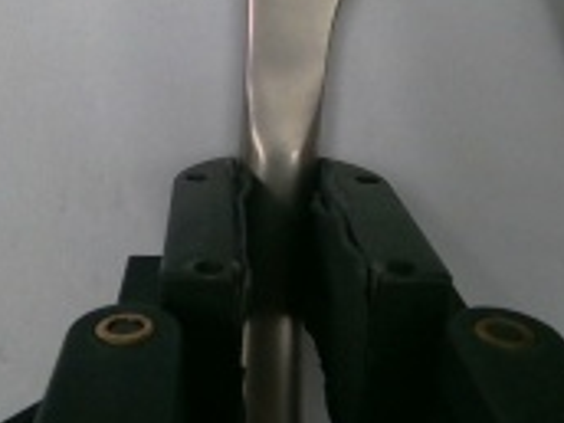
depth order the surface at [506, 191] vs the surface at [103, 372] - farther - The surface at [506, 191]
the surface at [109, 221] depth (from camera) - 4.0 inches
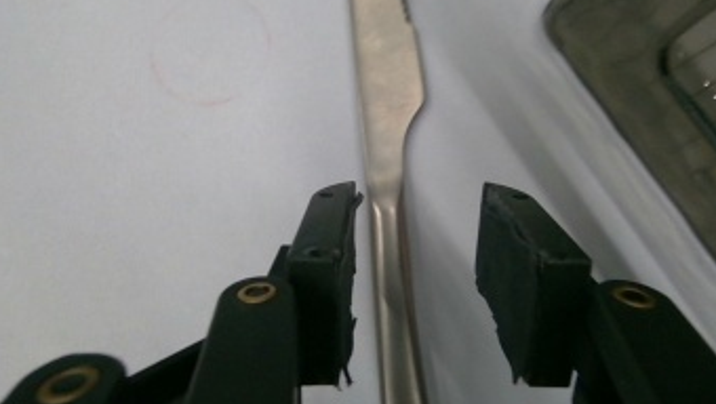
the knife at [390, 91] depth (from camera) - 5.5 inches
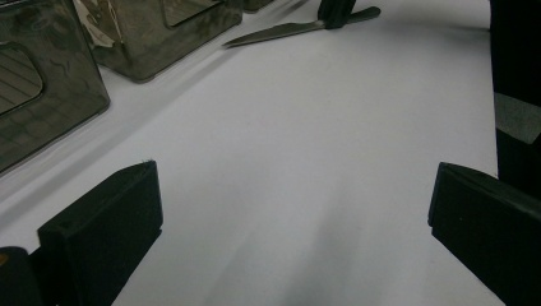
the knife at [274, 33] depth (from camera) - 11.4 inches
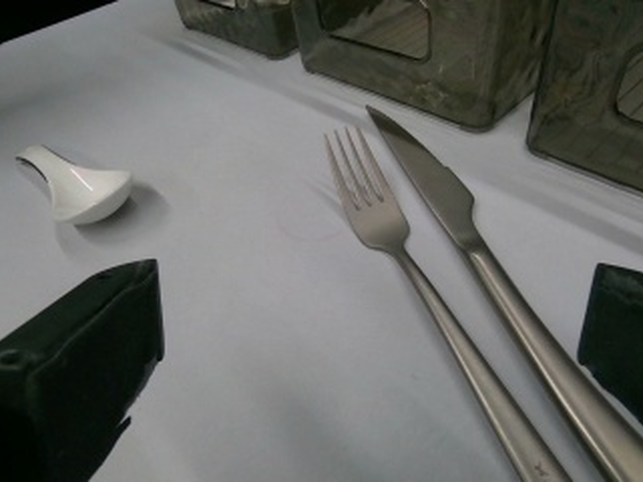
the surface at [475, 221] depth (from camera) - 7.3 inches
